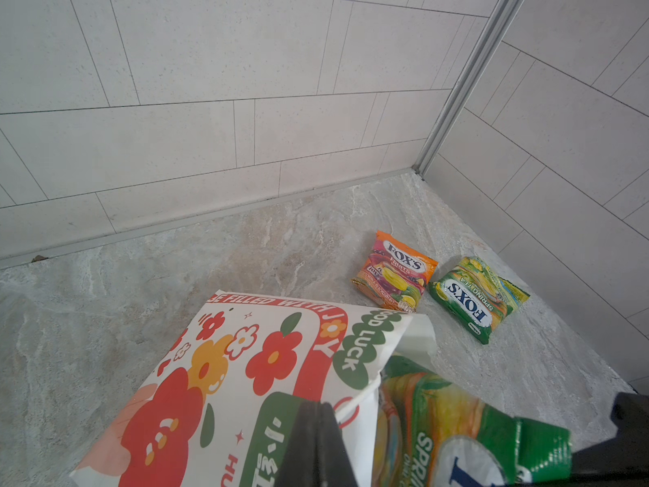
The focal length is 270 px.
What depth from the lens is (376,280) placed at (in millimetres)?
517

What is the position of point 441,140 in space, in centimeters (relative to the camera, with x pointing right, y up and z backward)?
(32.2, 26.2, -78.4)

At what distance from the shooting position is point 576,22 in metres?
0.531

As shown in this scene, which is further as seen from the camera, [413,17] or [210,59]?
[413,17]

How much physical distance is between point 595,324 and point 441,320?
369 millimetres

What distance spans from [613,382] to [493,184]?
0.432 m

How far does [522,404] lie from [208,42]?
0.697 meters

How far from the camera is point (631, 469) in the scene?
0.129 meters

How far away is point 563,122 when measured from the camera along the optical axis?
57.2 centimetres

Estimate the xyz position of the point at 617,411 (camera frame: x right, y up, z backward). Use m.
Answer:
(0.154, -0.082, -0.144)

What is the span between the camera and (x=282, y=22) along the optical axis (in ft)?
1.361

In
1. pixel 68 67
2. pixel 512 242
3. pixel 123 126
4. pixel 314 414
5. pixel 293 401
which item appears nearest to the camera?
pixel 314 414

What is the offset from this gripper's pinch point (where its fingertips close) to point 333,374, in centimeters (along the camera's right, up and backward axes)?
(0.8, 1.0, -0.9)

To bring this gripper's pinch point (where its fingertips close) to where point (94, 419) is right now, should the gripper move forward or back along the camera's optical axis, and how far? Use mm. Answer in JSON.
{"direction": "forward", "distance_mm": 214}

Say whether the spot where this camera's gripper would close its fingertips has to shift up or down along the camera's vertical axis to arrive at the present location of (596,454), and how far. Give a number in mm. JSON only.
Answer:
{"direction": "down", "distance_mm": 42}

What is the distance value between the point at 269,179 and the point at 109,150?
11.09 inches

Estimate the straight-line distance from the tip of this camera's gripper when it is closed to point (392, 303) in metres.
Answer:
0.427

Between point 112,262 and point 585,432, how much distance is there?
2.639 feet

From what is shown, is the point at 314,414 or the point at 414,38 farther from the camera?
the point at 414,38

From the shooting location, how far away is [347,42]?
0.487m

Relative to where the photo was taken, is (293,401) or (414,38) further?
(414,38)

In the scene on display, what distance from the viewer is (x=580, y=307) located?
610 mm

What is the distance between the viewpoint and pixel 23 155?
1.152 ft

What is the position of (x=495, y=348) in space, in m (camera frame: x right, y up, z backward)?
(0.309, -0.180, -0.496)

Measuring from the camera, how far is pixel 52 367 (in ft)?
1.076

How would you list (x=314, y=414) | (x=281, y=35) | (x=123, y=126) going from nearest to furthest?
(x=314, y=414) < (x=123, y=126) < (x=281, y=35)

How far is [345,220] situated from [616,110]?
0.504 m
